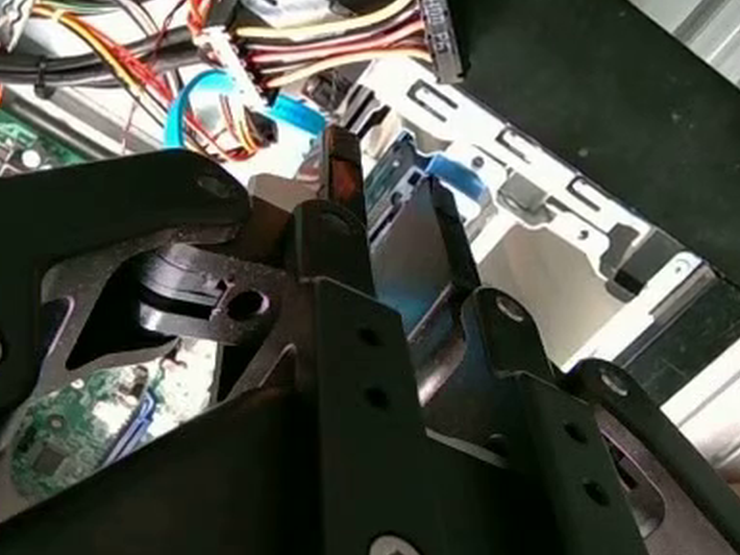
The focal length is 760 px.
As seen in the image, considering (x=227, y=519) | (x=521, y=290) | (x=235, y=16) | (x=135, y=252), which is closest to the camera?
(x=227, y=519)

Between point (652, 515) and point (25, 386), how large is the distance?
0.285 ft

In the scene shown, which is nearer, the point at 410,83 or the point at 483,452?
the point at 483,452

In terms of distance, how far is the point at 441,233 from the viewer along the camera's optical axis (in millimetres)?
146

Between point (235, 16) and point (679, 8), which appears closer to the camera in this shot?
point (235, 16)

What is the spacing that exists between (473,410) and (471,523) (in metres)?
0.028

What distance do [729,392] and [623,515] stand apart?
0.393 metres

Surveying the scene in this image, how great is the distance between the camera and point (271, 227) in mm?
118

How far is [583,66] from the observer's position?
167 millimetres

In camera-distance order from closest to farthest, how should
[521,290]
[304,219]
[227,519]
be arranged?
[227,519]
[304,219]
[521,290]

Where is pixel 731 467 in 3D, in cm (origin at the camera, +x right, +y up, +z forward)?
(21.4, -11.3, 46.3)

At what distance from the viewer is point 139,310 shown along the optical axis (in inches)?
4.16

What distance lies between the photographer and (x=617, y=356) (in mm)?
212

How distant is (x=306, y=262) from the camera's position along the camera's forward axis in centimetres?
10.7

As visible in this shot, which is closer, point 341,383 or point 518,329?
point 341,383

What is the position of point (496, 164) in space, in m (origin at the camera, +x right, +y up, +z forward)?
(0.032, 0.029, 0.195)

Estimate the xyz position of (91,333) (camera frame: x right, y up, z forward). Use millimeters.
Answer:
(-38, -8, 102)

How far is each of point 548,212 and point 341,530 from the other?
0.155m

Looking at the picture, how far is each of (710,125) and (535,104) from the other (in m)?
0.040

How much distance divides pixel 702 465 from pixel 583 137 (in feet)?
0.279

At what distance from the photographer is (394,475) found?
0.075 metres

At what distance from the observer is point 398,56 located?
171 millimetres

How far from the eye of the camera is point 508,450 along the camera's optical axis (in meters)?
0.097
